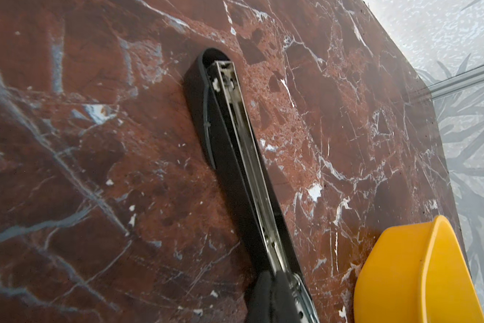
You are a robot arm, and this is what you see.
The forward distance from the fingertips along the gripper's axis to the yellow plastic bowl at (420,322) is 3.9 centimetres.
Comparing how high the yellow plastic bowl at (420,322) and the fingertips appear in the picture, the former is lower.
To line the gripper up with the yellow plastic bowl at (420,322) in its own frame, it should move 10.5 centimetres right and 9.3 centimetres down.
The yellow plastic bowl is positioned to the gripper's right.
